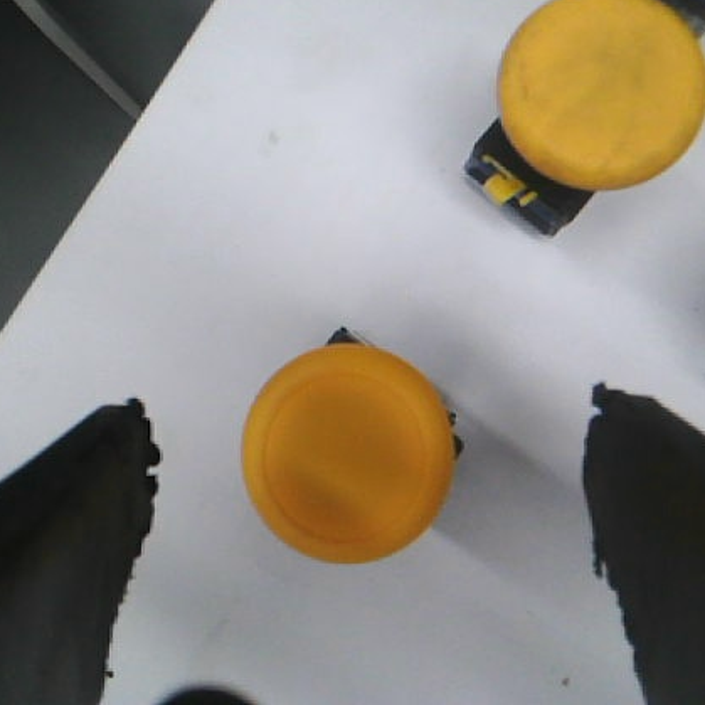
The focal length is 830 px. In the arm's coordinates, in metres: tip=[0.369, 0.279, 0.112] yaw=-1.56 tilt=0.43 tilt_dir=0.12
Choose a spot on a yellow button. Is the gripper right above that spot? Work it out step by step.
Yellow button: at (603, 90)
Going straight down, the gripper lands at: (367, 465)
Offset right in the image ≈ 0.040 m
Offset up in the image ≈ 0.069 m
Image right, in the arm's axes = (cos(yaw), sin(yaw)) = (cos(-1.56), sin(-1.56)) = (0.011, -1.000)
Image up, in the arm's axes = (-sin(yaw), cos(yaw)) = (1.000, 0.011)
Move = offset right × image right + offset up × image up = 0.040 × (0.011, -1.000) + 0.069 × (1.000, 0.011) = (0.069, -0.039) m
Target = tip + move = (0.369, 0.279) + (0.069, -0.039) = (0.438, 0.240) m
Length of the move = √(0.069² + (-0.039)²) = 0.079 m
Lined up (within 0.02 m)? 0.079 ≥ 0.02, so no
